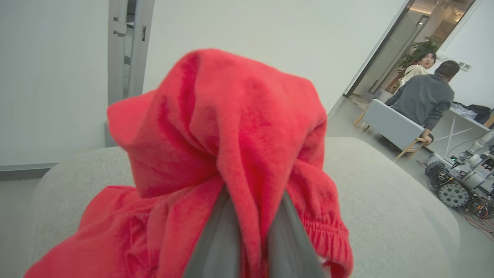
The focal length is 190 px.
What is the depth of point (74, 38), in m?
0.395
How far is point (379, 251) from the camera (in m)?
0.343
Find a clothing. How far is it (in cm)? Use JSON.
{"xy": [421, 100], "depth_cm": 194.8}
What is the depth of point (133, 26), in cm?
43.9
